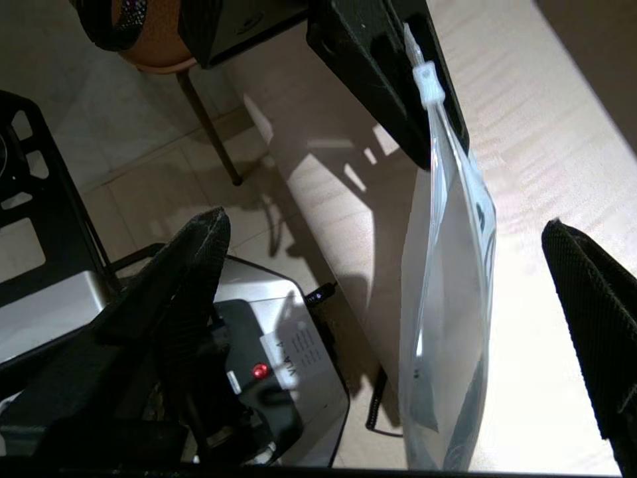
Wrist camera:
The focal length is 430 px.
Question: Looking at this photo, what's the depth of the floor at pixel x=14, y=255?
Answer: 472 millimeters.

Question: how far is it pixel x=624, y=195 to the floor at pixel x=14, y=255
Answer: 563 millimeters.

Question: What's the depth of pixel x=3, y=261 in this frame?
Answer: 470 millimeters.

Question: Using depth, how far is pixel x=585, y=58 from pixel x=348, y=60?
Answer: 235 millimeters.

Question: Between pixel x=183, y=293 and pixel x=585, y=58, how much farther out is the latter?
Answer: 195 millimeters.

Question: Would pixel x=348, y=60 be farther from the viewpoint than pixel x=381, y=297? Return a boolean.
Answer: False

